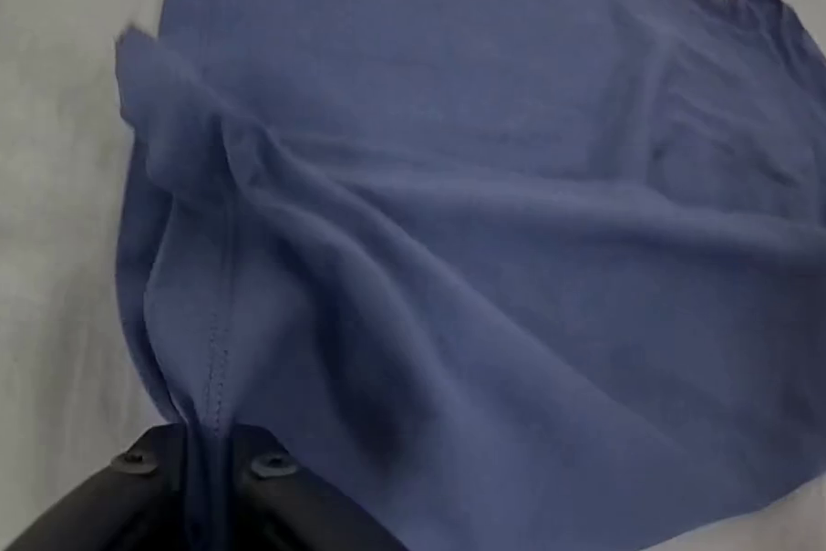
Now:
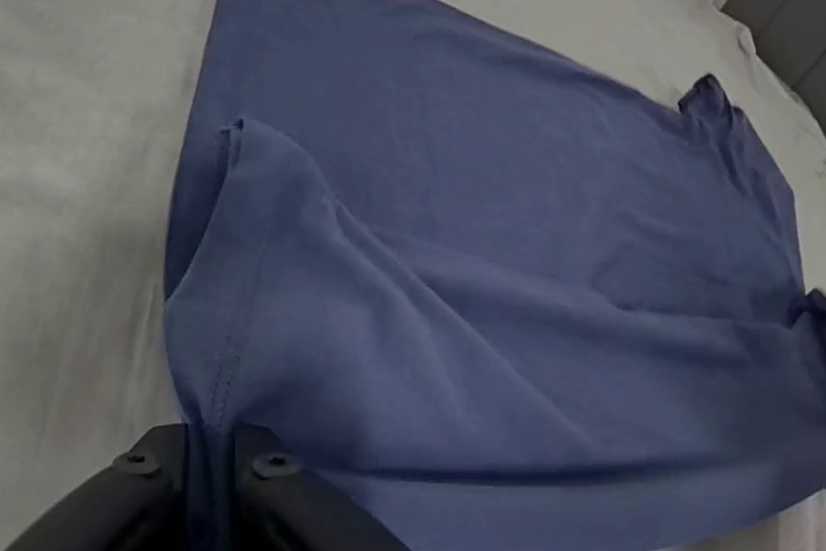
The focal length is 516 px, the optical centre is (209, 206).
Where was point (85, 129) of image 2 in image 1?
[7, 123]
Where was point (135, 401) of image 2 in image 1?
[75, 473]
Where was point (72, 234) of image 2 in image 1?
out of view
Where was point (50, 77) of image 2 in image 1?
out of view
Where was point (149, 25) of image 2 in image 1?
out of view
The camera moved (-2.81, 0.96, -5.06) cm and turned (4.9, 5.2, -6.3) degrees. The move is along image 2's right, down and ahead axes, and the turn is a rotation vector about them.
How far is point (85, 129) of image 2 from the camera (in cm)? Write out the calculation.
In image 1: (7, 123)
Lens distortion: too large to triangulate
Depth by eye ≈ 21.0 cm
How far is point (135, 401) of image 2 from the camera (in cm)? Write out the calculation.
In image 1: (75, 473)
Lens distortion: too large to triangulate
Depth by eye ≈ 15.8 cm
